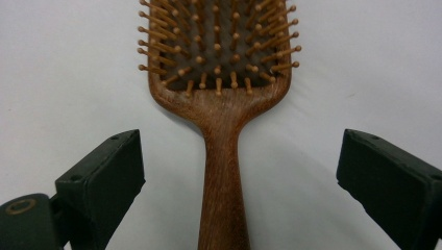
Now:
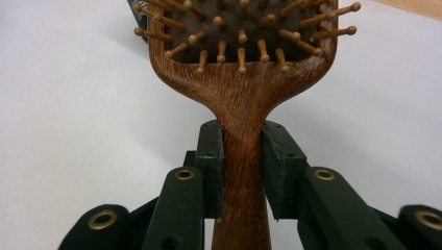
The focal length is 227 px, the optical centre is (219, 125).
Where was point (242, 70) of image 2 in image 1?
moved
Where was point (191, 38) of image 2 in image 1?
moved
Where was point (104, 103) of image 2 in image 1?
[71, 16]
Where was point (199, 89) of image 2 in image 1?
moved
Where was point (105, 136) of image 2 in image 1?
[78, 66]
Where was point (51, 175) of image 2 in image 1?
[10, 118]
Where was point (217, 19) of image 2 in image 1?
moved
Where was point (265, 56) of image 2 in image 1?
moved
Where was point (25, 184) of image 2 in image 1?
out of view
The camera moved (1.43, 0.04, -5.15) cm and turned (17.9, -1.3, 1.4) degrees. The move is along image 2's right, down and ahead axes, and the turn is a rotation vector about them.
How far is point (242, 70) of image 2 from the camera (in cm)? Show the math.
Match in image 1: it moved, so can't triangulate
Depth ≈ 8.1 cm
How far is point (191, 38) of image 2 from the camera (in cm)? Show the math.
Match in image 1: it moved, so can't triangulate
Depth ≈ 8.2 cm
